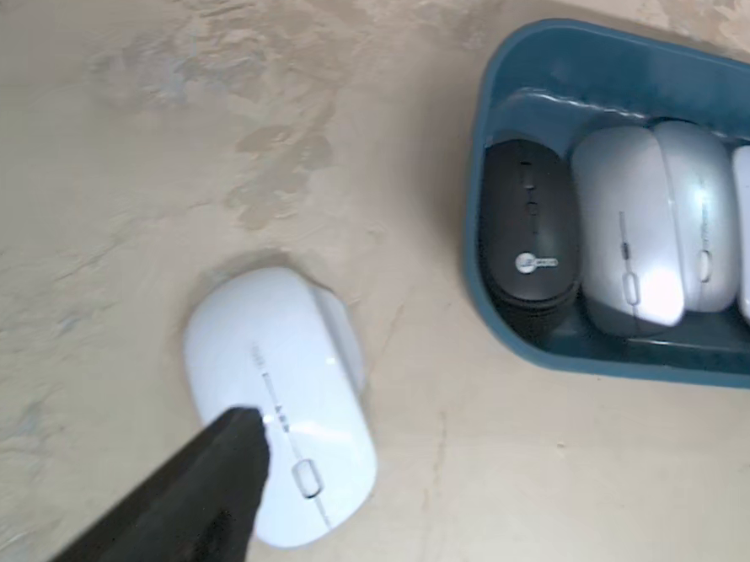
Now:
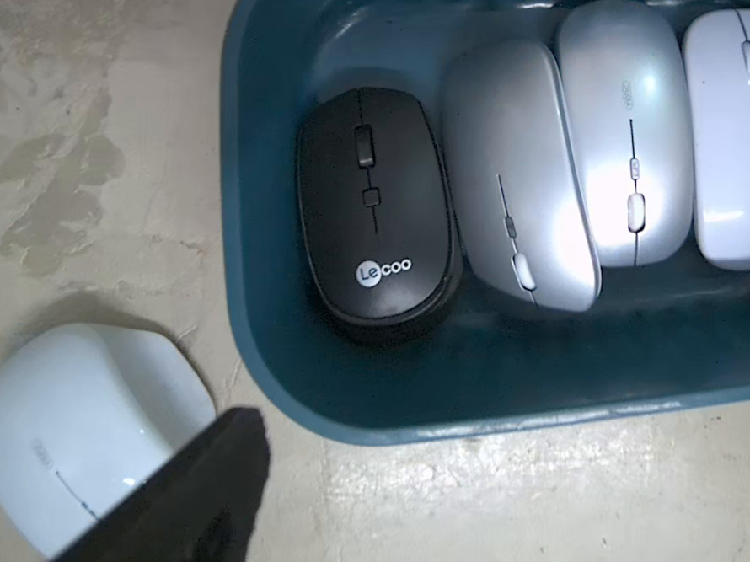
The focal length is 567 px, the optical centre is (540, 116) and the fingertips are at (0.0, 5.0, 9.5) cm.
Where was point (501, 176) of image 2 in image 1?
[622, 214]
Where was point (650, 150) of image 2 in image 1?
[714, 223]
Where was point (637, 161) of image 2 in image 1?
[706, 228]
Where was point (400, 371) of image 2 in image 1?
[534, 346]
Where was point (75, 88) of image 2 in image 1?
[311, 98]
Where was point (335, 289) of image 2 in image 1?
[497, 270]
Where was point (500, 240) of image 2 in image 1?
[615, 261]
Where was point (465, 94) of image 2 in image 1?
[594, 157]
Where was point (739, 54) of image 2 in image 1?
out of view
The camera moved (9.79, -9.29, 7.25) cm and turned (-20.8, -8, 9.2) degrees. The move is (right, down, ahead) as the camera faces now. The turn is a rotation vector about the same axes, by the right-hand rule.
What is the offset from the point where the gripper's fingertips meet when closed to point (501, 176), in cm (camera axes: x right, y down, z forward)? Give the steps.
Same point in image 1: (622, 214)
Lens distortion: small
Without the rotation = (622, 214) rotated by (20.8, 8, -9.2) degrees = (705, -16)
Parallax in x = 705 - 501 = 204 px
Pixels from centre = 705 - 540 = 165 px
Depth = (focal length * move right - pixels from centre * move ahead) / parallax = (567 * 9.79 - 165 * 7.25) / 204 = (5550.93 - 1196.25) / 204 = 4354.68 / 204 = 21.3 cm
Right of the camera: about -1.5 cm
Down from the camera: about 2.1 cm
Offset = (right, down, depth) - fingertips = (-1.5, 2.1, 21.3) - (0.0, 5.0, 9.5) = (-1.5, -2.9, 11.8) cm
Would closing now pinch that exact spot? no
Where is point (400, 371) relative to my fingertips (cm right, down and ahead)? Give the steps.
Same point in image 1: (534, 346)
Lens distortion: small
Without the rotation = (534, 346) rotated by (20.8, 8, -9.2) degrees = (630, 122)
Parallax in y = 122 - 371 = -249 px
Pixels from centre = 122 - 116 = 6 px
Depth = (focal length * move down - pixels from centre * move ahead) / parallax = (567 * (-9.29) - 6 * 7.25) / (-249) = (-5267.43 - 43.5) / (-249) = -5310.93 / (-249) = 21.3 cm
Right of the camera: about -5.2 cm
Down from the camera: about 9.0 cm
Offset = (right, down, depth) - fingertips = (-5.2, 9.0, 21.3) - (0.0, 5.0, 9.5) = (-5.2, 4.0, 11.8) cm
Would closing now pinch that exact spot? no
